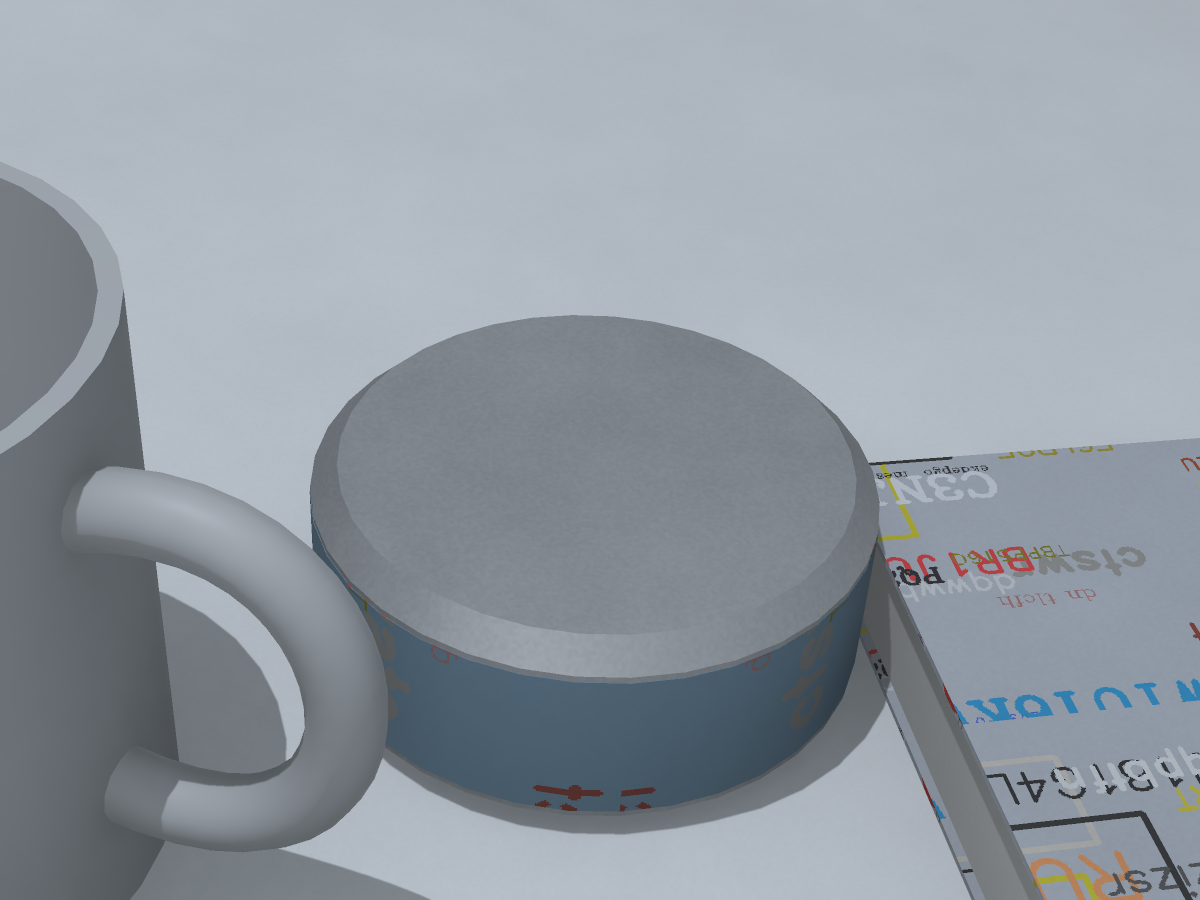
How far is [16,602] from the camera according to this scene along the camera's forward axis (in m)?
0.210

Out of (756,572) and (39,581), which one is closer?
(39,581)

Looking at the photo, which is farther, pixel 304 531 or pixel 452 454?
pixel 304 531

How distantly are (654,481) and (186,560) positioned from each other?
0.087 meters

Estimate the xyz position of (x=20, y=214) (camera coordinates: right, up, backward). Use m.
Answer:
(-0.076, 0.031, -0.246)

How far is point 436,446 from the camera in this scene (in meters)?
0.281

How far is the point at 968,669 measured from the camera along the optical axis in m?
0.270

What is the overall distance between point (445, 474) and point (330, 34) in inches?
8.91

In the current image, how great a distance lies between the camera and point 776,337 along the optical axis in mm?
372

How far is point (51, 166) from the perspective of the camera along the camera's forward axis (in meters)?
0.411

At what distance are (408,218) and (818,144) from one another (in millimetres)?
101

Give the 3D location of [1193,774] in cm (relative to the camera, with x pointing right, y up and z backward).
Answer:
(8.0, -4.4, -25.6)

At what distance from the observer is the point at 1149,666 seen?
273 mm

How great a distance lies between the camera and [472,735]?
260 mm

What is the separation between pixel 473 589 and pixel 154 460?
98mm

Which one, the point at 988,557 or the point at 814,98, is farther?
the point at 814,98

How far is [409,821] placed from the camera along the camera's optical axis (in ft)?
0.881
